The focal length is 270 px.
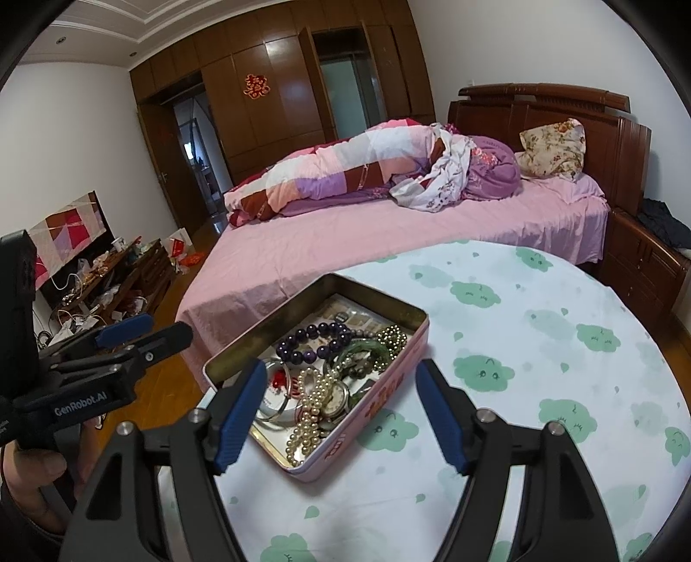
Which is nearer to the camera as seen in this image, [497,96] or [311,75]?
[497,96]

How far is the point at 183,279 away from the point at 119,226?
0.888m

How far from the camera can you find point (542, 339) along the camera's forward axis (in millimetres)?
228

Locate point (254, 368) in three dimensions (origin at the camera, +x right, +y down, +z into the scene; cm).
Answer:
(-3.5, 3.0, 10.5)

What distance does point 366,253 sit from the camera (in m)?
0.759

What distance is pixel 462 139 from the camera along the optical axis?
968 millimetres

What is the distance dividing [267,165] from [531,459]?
10.847 ft

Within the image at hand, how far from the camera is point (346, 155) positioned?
1.002 metres

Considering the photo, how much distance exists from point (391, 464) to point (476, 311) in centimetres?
20.4

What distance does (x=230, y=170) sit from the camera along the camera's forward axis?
2794mm

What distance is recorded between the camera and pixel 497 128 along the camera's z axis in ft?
4.686

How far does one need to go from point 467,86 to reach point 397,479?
3.005m

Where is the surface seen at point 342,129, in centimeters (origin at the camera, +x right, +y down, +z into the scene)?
(8.4, -238.1, 327.6)

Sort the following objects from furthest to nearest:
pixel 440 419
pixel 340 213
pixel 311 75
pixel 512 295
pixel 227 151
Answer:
1. pixel 227 151
2. pixel 311 75
3. pixel 340 213
4. pixel 512 295
5. pixel 440 419

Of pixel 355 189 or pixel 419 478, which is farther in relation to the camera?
pixel 355 189

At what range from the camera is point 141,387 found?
3.610 ft

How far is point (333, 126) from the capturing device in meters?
2.458

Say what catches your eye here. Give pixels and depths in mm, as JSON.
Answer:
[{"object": "dark wooden wardrobe wall", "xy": [277, 100], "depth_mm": 2347}]
